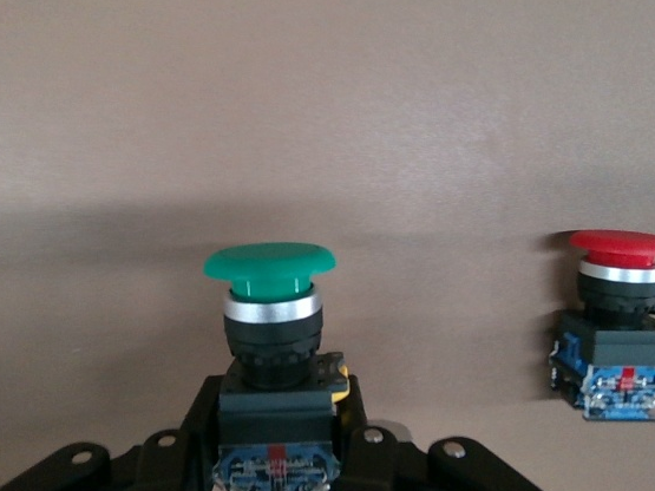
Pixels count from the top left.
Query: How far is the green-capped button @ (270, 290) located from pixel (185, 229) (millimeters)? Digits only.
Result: 93
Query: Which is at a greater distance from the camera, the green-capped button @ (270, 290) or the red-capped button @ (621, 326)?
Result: red-capped button
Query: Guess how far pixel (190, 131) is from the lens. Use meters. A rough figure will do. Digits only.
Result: 0.20
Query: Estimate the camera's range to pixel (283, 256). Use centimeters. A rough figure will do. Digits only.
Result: 13
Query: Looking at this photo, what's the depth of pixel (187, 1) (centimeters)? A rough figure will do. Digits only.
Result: 19
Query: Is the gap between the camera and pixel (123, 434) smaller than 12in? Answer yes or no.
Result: yes
